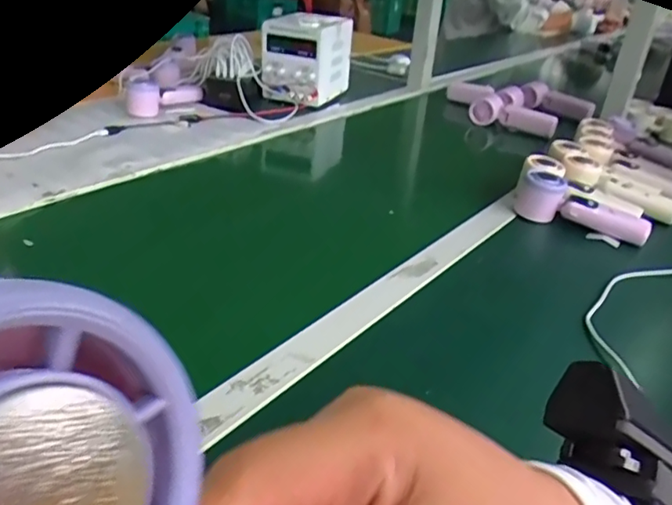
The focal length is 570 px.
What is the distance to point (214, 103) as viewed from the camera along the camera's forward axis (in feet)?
3.653

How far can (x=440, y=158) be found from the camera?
4.747 ft

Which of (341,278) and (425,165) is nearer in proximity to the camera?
(341,278)

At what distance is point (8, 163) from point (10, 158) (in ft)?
0.040

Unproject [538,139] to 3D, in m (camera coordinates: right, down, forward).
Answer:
(0.421, -0.234, 1.176)

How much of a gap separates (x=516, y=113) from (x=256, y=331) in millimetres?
726

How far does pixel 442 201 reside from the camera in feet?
4.998

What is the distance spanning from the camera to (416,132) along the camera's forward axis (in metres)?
1.491

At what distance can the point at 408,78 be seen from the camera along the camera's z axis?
1.457 m

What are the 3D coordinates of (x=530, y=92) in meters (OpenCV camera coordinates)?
(0.457, -0.376, 1.327)

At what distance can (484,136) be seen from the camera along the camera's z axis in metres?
1.206

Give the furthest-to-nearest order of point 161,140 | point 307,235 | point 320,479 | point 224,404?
point 307,235 → point 161,140 → point 224,404 → point 320,479

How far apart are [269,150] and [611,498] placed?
1108mm

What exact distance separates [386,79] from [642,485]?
1490 mm

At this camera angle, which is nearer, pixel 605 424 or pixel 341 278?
pixel 605 424

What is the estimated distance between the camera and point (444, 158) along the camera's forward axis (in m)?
1.430

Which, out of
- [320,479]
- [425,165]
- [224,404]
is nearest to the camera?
[320,479]

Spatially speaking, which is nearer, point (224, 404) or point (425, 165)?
point (224, 404)

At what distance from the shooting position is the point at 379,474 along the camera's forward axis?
0.136 meters

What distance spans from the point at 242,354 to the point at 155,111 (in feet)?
1.822

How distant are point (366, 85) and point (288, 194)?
55.5 cm

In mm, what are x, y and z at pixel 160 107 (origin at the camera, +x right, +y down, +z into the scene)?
(-324, -267, 1043)

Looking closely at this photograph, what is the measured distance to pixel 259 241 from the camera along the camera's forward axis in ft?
4.173
